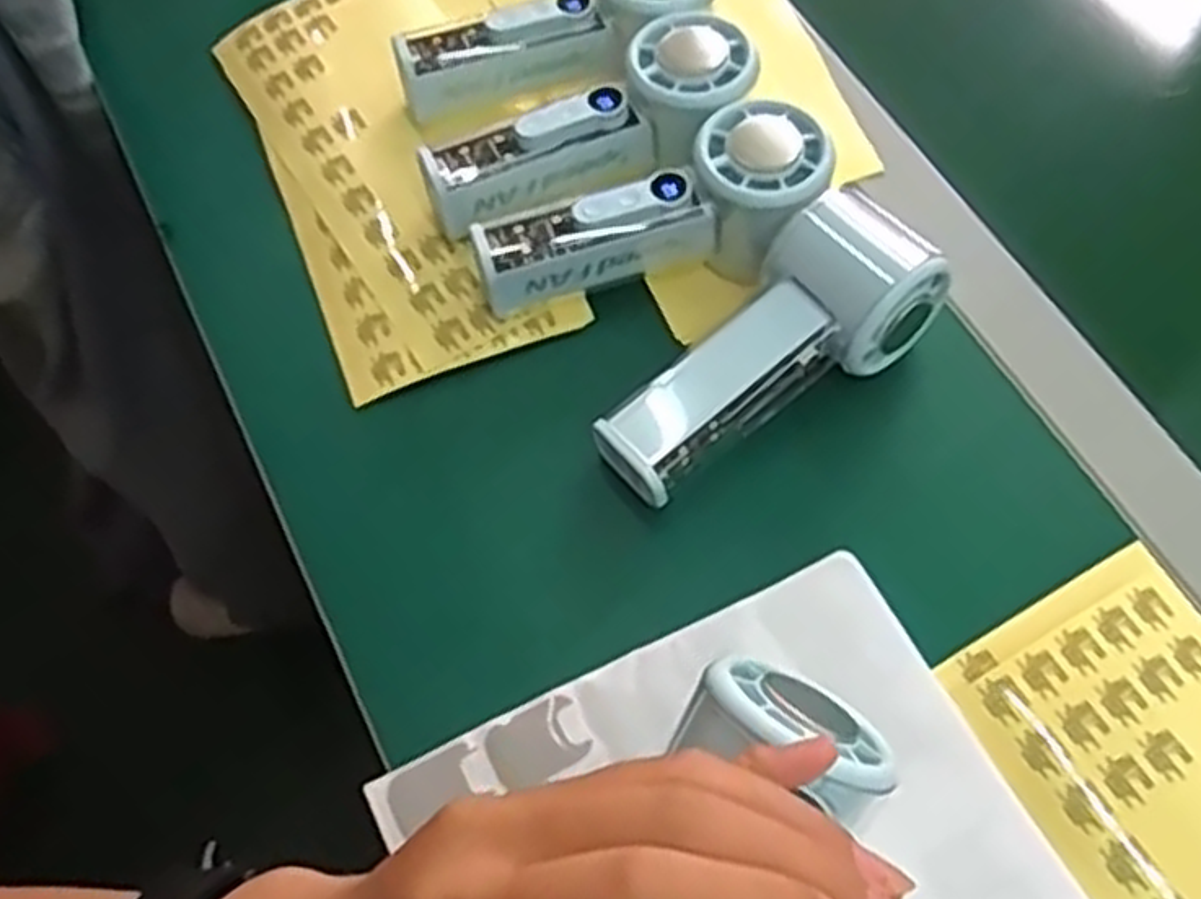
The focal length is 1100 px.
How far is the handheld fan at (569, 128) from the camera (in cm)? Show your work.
Edges: (438, 221), (753, 49)
Real size ≈ 15.8 cm
Apparent size = √((753 − 438)² + (221 − 49)²) = 359 px
Distance = focal length × real size ÷ apparent size = 1100 × 15.8 ÷ 359 = 48.4 cm
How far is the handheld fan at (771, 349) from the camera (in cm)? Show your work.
Edges: (904, 224), (641, 499)
Real size ≈ 15.7 cm
Apparent size = √((904 − 641)² + (499 − 224)²) = 381 px
Distance = focal length × real size ÷ apparent size = 1100 × 15.7 ÷ 381 = 45.3 cm
